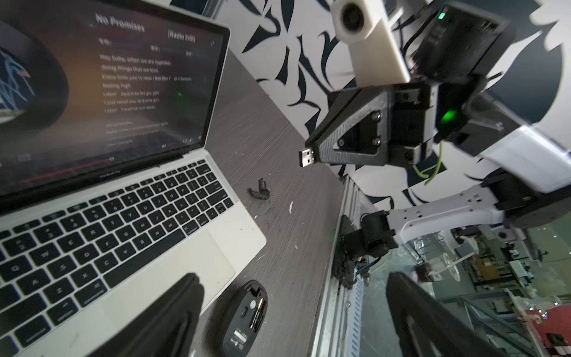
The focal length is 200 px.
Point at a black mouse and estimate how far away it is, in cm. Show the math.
Position in the image: (246, 319)
Endpoints: (224, 312), (260, 328)
Span in the image = sqrt((260 - 224)^2 + (328 - 312)^2) = 39 px
True span: about 5.8 cm
Depth = focal length * true span / span in the image = 200 * 5.8 / 39 = 29.7 cm
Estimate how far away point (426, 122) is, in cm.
16.7
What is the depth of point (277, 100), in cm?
77.4
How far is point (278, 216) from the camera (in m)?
0.459
